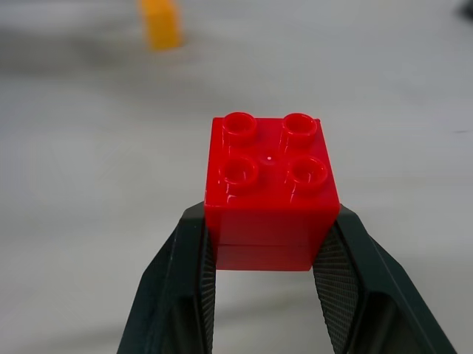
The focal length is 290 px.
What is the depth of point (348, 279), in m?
0.063
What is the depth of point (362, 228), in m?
0.071
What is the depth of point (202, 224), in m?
0.074
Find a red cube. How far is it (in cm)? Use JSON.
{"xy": [271, 204], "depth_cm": 6.8}
